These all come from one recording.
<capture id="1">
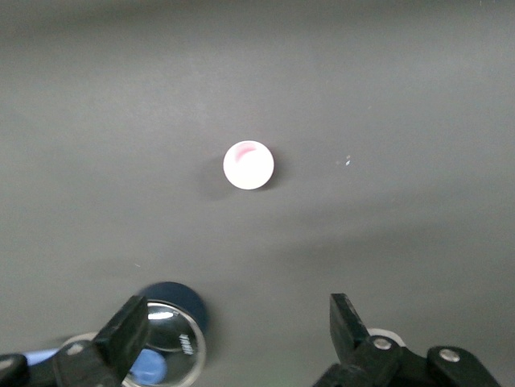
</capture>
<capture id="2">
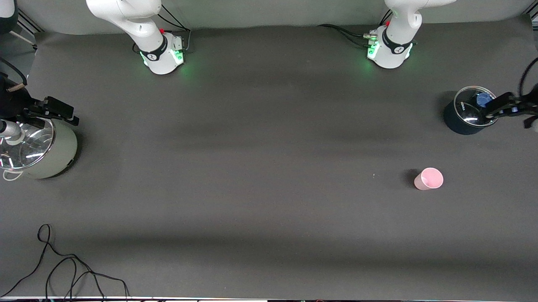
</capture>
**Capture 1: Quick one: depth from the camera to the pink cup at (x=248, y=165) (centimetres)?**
Somewhere near 52.8 centimetres.

